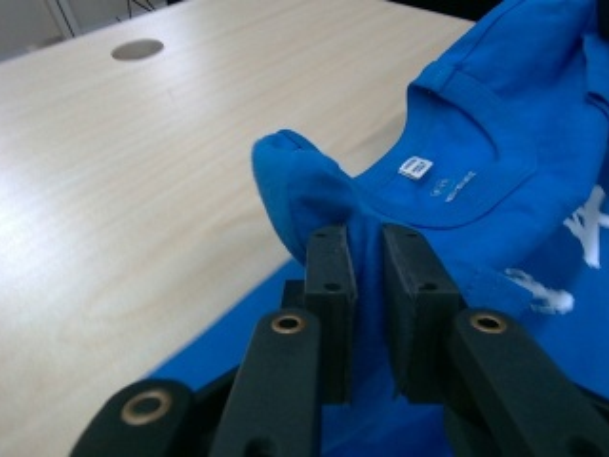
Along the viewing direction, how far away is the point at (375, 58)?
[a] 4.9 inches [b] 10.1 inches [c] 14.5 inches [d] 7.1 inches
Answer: [c]
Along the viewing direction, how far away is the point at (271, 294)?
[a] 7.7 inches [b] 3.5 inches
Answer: [a]
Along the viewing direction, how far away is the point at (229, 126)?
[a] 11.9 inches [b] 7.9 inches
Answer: [a]
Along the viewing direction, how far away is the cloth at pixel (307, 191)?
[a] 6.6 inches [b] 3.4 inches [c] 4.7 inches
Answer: [c]
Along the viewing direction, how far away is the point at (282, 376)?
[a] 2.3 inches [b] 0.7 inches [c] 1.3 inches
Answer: [a]
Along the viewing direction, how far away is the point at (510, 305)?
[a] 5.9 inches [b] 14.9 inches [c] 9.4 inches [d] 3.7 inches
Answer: [a]
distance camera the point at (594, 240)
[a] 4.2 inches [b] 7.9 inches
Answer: [b]
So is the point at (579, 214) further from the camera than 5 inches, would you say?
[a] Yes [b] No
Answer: [a]
